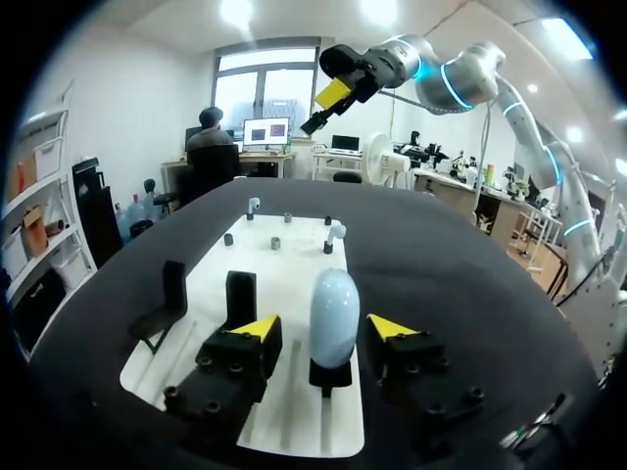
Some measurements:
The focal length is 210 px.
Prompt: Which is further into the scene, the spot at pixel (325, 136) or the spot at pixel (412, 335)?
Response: The spot at pixel (325, 136) sits farther back.

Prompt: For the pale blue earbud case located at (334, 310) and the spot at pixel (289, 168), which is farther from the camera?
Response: The spot at pixel (289, 168), I'd say.

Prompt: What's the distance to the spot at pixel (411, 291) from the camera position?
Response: Estimated at 7.3 inches.

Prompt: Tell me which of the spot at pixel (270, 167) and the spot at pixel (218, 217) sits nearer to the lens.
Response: The spot at pixel (218, 217), I think.

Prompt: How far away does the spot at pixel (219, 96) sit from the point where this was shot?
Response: Looks like 89.7 inches.

